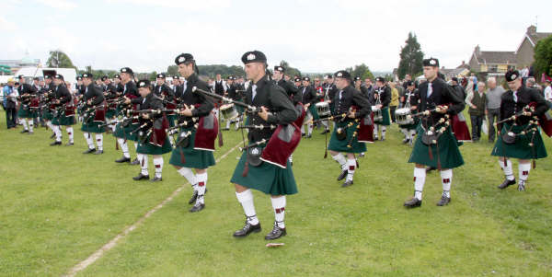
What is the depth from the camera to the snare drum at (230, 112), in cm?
623.0
